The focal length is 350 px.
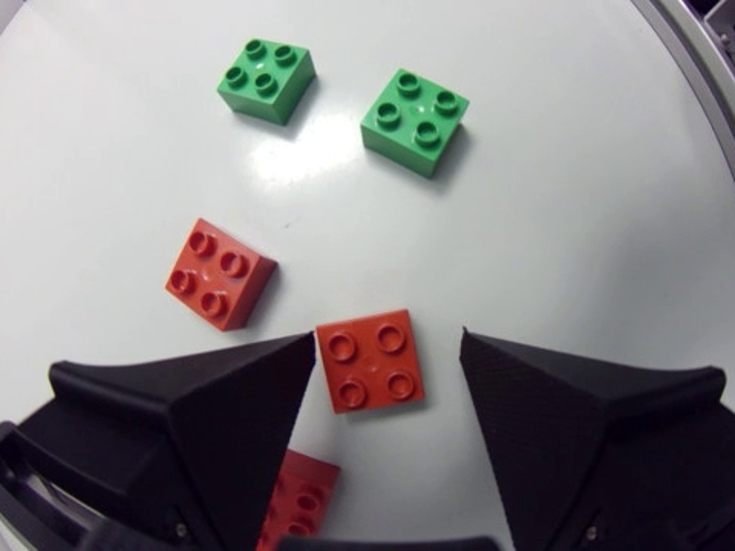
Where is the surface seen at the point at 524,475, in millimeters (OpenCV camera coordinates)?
(41, 55, 76)

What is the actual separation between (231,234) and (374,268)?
0.061 metres

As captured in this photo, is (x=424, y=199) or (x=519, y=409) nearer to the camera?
(x=519, y=409)

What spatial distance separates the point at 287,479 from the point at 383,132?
13.3cm

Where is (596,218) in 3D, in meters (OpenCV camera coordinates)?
(0.102, -0.024, 0.129)

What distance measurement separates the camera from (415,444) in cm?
12.8

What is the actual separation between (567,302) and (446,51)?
0.419 feet

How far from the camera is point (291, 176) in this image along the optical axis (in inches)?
5.42

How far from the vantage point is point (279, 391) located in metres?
0.097

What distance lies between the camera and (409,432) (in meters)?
0.128

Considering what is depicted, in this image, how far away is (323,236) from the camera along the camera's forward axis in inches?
5.32

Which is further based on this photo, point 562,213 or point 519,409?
point 562,213

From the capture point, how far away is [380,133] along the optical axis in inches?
4.64

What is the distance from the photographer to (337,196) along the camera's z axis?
136mm

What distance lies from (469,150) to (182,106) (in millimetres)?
142

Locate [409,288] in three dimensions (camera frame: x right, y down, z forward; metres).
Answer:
(0.016, 0.005, 0.132)

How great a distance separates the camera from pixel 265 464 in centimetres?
8.8

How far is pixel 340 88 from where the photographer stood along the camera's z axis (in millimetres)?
139

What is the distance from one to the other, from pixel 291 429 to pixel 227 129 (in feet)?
0.423

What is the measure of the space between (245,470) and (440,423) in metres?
0.080
